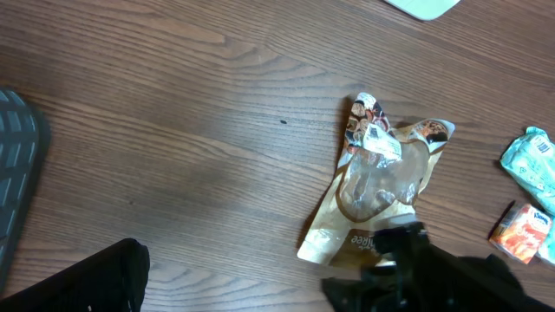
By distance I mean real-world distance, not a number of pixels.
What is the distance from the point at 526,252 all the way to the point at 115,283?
1.720 feet

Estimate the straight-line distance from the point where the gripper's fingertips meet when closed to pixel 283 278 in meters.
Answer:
0.301

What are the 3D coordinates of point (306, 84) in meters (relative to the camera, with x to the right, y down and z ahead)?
(0.035, -0.091, 0.354)

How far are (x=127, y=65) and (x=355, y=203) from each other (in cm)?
31.2

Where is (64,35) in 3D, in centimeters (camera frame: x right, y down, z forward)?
(-23.4, -13.2, 30.4)

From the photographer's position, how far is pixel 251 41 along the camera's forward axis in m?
0.338

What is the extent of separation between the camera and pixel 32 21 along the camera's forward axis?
29.8 centimetres

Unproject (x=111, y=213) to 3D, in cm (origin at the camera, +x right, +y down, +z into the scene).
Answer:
(-19.5, 6.6, 32.6)

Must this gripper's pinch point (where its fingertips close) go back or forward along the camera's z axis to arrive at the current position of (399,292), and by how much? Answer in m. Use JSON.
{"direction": "forward", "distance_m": 0.162}

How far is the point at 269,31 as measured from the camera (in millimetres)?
341

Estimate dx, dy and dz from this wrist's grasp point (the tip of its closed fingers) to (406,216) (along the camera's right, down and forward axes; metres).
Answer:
(0.131, 0.027, 0.191)

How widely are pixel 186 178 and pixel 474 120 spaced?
405 mm

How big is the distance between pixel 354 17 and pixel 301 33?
7.4cm

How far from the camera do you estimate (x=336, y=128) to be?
0.365 m

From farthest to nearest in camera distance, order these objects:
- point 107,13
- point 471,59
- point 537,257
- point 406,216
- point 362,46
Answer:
point 537,257, point 471,59, point 362,46, point 107,13, point 406,216

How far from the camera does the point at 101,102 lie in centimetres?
31.5

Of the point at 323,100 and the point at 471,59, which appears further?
the point at 471,59

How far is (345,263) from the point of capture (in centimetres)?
36.1

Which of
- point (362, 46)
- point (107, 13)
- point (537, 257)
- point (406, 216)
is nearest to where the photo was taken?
point (406, 216)

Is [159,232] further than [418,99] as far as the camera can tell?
No

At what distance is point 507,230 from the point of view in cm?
40.2

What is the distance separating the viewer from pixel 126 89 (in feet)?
1.044

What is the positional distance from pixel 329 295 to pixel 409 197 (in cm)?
15.3

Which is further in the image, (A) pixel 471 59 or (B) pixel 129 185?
(A) pixel 471 59

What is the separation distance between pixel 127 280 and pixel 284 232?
0.945ft

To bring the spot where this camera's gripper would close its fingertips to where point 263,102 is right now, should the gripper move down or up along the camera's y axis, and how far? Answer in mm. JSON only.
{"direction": "up", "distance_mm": 100}

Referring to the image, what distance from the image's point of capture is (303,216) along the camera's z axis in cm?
36.7
